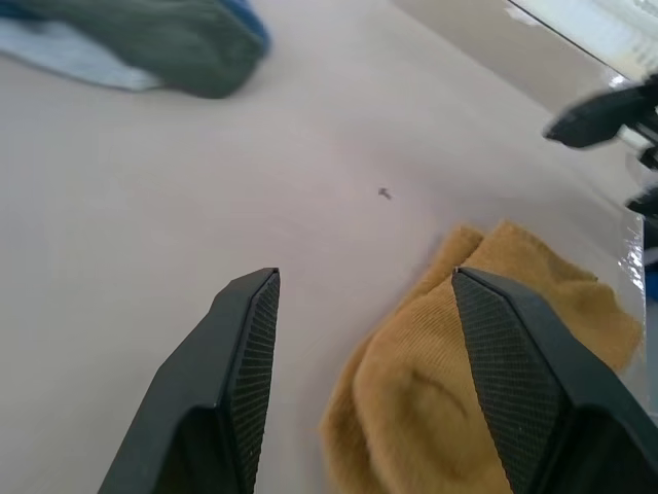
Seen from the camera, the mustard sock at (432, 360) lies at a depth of 14.8 centimetres.
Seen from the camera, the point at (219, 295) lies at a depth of 8.2 centimetres.
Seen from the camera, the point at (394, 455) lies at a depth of 12.5 centimetres.
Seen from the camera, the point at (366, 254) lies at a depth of 19.4 centimetres.
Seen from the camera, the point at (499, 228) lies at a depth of 21.2 centimetres.
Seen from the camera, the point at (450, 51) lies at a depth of 39.5 centimetres.
